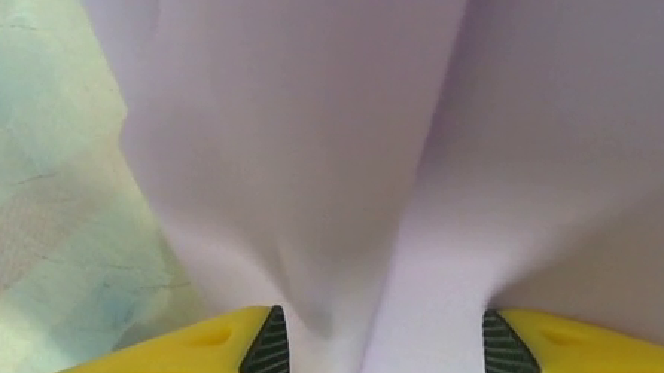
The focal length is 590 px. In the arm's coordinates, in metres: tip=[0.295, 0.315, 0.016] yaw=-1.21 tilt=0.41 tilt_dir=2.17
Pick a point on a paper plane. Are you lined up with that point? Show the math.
Paper plane: pixel (404, 54)
Going straight down, the gripper lands at: (405, 302)
Gap right in the picture ~ -0.001 m
Gap up in the picture ~ 0.046 m
Picture right, in the arm's axes = (cos(yaw), sin(yaw)) = (cos(-1.21), sin(-1.21)) = (0.353, -0.936)
Picture up, in the arm's axes = (-sin(yaw), cos(yaw)) = (0.936, 0.353)
Move = gap right * picture right + gap up * picture up = -0.001 * (0.353, -0.936) + 0.046 * (0.936, 0.353) = (0.043, 0.017) m
Goal = tip + move = (0.295, 0.315) + (0.043, 0.017) = (0.338, 0.332) m
Distance to move = sqrt(0.043**2 + 0.017**2) = 0.046 m
Lined up (within 0.02 m)? 0.046 >= 0.02, so no
